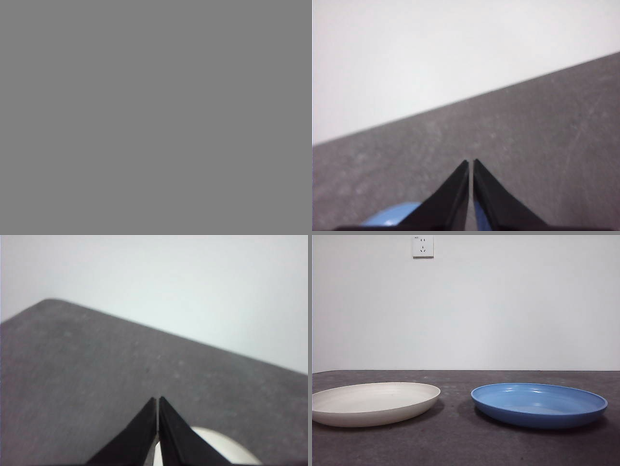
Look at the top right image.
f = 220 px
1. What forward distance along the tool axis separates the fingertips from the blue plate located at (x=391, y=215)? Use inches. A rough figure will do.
roughly 7 inches
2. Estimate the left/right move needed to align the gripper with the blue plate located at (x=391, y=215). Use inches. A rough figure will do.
5 inches to the left
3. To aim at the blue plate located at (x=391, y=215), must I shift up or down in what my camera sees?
down
